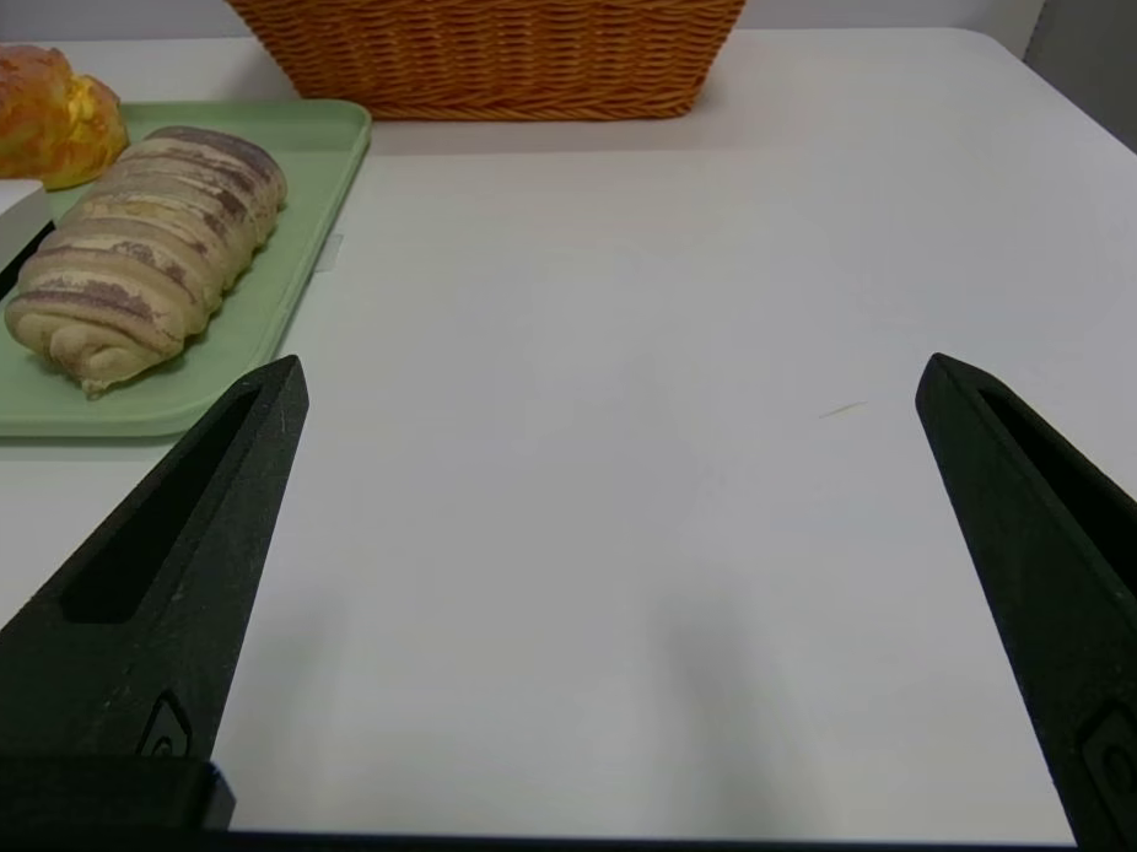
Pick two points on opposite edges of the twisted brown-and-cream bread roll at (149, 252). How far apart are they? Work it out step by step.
Real span ≈ 6.2 cm
Edges: (82, 197), (216, 308)
Apparent span = √((216 − 82)² + (308 − 197)²) = 174 px
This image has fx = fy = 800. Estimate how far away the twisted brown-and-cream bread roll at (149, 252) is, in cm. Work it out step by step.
Depth = focal length × real span ÷ apparent span = 800 × 6.2 ÷ 174 = 28.5 cm
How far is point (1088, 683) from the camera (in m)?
0.08
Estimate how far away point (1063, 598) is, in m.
0.08
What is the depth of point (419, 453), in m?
0.25
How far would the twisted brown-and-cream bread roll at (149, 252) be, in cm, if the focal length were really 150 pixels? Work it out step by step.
Depth = focal length × real span ÷ apparent span = 150 × 6.2 ÷ 174 = 5.3 cm
